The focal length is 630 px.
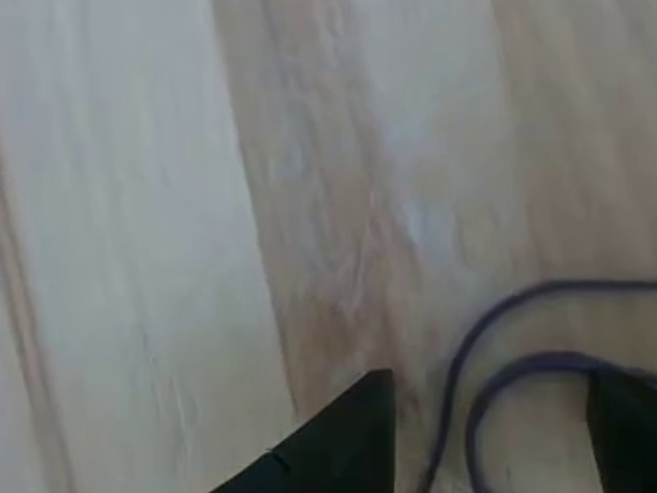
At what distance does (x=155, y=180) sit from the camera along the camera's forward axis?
0.115m

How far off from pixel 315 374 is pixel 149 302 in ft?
0.105

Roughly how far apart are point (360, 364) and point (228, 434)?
0.089 feet

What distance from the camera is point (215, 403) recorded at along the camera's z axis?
4.56 inches

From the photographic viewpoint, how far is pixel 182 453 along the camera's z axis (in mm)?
118

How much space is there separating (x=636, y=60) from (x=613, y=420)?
0.060 metres

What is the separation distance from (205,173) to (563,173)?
0.062 metres

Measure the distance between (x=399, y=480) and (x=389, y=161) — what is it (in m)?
0.057

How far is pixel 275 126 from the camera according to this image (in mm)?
111

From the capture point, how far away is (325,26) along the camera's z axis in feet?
0.357

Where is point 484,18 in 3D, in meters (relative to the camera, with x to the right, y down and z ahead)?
(0.026, -0.038, 0.104)

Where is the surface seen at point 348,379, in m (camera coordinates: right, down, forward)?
(0.004, 0.024, 0.112)

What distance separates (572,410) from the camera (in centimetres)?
10.6

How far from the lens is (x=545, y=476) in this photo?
107 millimetres

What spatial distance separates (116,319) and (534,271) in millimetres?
75

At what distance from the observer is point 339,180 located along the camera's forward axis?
11.0 cm

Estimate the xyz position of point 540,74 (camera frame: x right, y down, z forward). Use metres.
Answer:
(0.036, -0.029, 0.103)

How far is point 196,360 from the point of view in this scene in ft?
0.382
